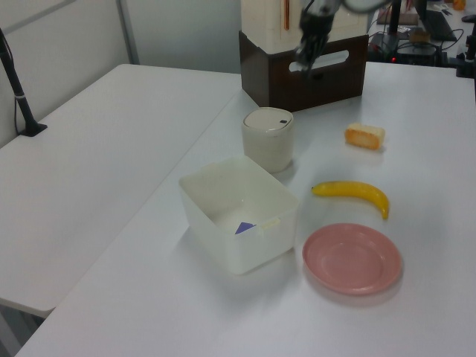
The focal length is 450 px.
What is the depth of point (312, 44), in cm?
104.9
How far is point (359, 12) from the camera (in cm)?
86.9
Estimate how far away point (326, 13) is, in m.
0.974
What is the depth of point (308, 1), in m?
0.969
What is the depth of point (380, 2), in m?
0.839
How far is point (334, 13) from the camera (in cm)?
100.8
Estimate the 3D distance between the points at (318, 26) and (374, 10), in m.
0.165
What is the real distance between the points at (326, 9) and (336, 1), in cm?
2.8
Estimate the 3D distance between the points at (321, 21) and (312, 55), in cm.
9.5
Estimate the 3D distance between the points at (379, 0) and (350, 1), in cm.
5.2
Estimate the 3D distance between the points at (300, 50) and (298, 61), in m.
0.046
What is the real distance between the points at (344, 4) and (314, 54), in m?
0.210
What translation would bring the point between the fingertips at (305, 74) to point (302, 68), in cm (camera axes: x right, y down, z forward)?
-1.1, -1.1, -2.5
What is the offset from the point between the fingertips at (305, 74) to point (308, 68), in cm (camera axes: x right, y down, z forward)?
0.3, -1.0, -2.7
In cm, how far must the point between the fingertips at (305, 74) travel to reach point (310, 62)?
4.9
